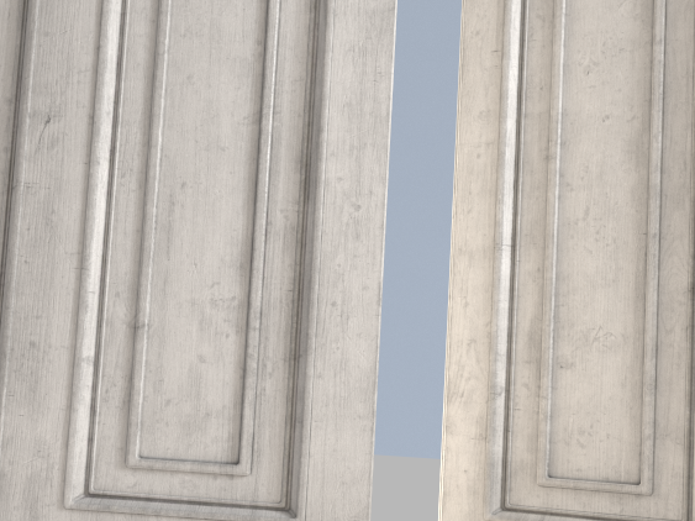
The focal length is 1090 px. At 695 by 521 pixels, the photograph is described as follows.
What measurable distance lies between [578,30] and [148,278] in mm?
946

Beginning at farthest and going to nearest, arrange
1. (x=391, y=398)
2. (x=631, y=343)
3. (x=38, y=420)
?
(x=391, y=398) → (x=631, y=343) → (x=38, y=420)

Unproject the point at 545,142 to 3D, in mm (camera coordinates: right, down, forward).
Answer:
(367, -219, 2092)

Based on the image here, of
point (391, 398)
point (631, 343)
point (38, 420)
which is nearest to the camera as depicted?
point (38, 420)

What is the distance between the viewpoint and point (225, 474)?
1.70 meters

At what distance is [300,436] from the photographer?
1688 millimetres

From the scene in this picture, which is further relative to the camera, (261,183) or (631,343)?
(631,343)

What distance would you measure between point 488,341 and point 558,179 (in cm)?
33

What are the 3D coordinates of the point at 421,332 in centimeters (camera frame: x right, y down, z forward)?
(286, 282, 4281)

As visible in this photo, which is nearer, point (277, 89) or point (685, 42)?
point (277, 89)

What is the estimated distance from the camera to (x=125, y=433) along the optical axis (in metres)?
1.72

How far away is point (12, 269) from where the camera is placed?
1.74 meters

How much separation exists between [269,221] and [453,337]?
510 millimetres

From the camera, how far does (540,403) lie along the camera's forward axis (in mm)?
2010

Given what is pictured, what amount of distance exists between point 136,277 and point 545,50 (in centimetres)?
91

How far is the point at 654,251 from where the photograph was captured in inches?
77.3

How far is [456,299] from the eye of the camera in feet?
6.88

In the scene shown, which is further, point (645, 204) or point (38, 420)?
point (645, 204)

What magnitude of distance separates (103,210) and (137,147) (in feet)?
0.39

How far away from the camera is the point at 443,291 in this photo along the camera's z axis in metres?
42.8

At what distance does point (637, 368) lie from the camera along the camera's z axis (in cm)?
195

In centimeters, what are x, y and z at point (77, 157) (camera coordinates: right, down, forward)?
(-44, -17, 177)

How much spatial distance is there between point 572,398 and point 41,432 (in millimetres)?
937
